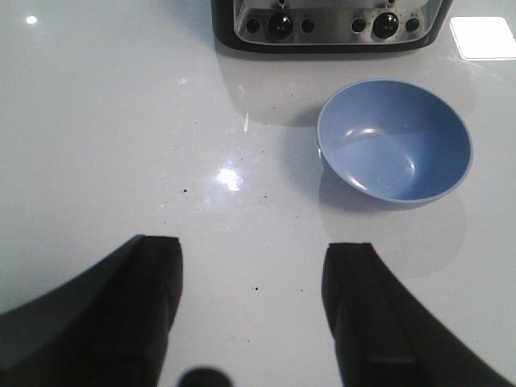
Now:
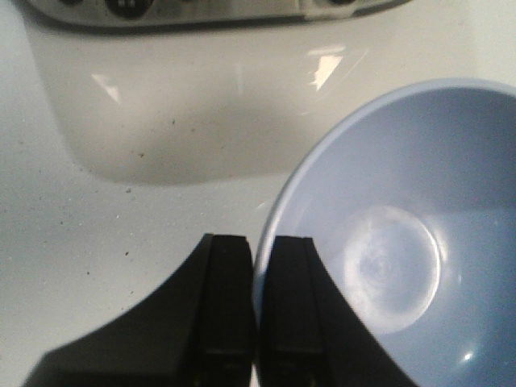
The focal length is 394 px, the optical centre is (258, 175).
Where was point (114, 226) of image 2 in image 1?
[256, 142]
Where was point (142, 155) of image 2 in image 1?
[273, 110]
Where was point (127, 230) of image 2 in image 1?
[264, 144]
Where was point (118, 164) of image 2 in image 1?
[261, 113]
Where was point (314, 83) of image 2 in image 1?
hidden
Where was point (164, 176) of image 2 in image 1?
[285, 121]
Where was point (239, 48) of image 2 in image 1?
[329, 66]
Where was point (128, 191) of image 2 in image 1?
[265, 126]
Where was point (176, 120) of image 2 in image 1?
[293, 96]
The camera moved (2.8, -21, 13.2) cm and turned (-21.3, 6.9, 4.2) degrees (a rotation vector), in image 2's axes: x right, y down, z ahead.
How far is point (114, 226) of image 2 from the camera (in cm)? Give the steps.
Match in image 1: (256, 142)
Lens distortion: small
With the camera's turn undone = (256, 142) rotated by (21.3, -6.9, -4.2) degrees = (196, -17)
Parallax in y = -17 - 226 = -243 px
Pixels from centre = -17 - 175 = -192 px
Depth = (focal length * move down - pixels from centre * move ahead) / parallax = (394 * (-21) - (-192) * 13.2) / (-243) = (-8274 - (-2534.4)) / (-243) = -5739.6 / (-243) = 23.6 cm
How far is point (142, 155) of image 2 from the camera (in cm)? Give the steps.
Match in image 1: (273, 110)
Lens distortion: small
With the camera's turn undone = (273, 110) rotated by (21.3, -6.9, -4.2) degrees = (212, -59)
Parallax in y = -59 - 155 = -214 px
Pixels from centre = -59 - 175 = -234 px
Depth = (focal length * move down - pixels from centre * move ahead) / parallax = (394 * (-21) - (-234) * 13.2) / (-214) = (-8274 - (-3088.8)) / (-214) = -5185.2 / (-214) = 24.2 cm
